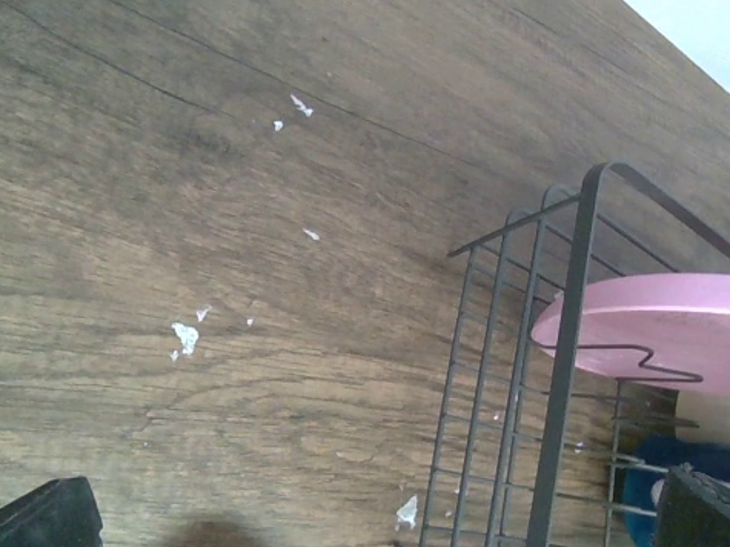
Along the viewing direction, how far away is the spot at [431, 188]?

37.9 cm

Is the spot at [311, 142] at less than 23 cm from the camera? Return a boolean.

false

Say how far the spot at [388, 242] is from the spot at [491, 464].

15.9 cm

